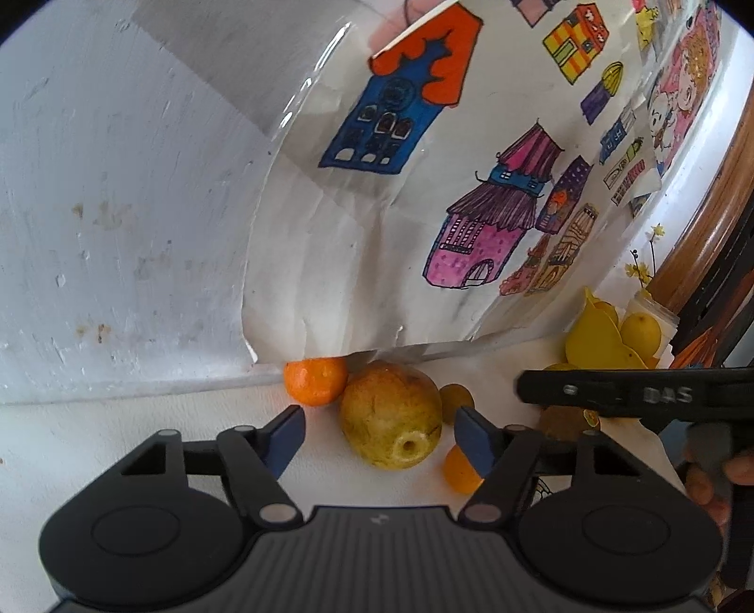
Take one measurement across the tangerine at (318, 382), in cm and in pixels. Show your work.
Real size ~ 3.2 cm
Opposite edges: (284, 385), (347, 380)
Size in pixels = sqrt((347 - 284)**2 + (385 - 380)**2) = 63 px
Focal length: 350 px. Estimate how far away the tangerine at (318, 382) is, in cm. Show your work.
Distance from the camera = focal length * real size / size in pixels = 350 * 3.2 / 63 = 17.8 cm
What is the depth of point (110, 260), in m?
0.089
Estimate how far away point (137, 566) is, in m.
0.036
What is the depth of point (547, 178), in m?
0.182
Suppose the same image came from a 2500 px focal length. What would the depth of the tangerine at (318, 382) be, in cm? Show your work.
Distance from the camera = focal length * real size / size in pixels = 2500 * 3.2 / 63 = 127.0 cm
